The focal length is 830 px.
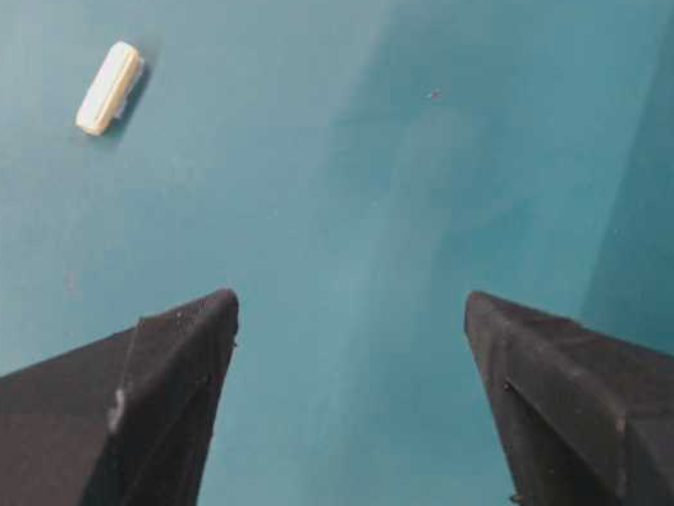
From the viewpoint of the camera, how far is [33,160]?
0.208 m

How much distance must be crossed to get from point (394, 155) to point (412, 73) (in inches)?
0.91

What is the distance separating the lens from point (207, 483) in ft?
0.663

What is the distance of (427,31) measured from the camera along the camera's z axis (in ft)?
0.742

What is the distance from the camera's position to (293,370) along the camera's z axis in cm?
20.9

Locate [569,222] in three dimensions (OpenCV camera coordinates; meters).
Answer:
(0.062, -0.008, 0.224)

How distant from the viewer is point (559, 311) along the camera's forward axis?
220mm

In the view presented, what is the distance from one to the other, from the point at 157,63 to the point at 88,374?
130 millimetres

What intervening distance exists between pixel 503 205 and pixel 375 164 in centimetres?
3.6

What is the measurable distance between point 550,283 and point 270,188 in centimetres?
7.8

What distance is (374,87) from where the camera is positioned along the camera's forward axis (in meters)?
0.222

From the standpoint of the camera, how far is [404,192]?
21.9 cm

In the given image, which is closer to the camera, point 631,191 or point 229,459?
point 229,459

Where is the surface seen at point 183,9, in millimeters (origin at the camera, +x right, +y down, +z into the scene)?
(-40, -63, 218)

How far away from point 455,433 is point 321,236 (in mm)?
61

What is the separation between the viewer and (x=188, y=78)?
0.216 metres

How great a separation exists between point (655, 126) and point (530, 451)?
13.7 cm

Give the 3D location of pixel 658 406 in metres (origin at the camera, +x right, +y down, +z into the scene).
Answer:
(0.035, 0.017, 0.092)

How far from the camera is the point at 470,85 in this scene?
0.226 meters
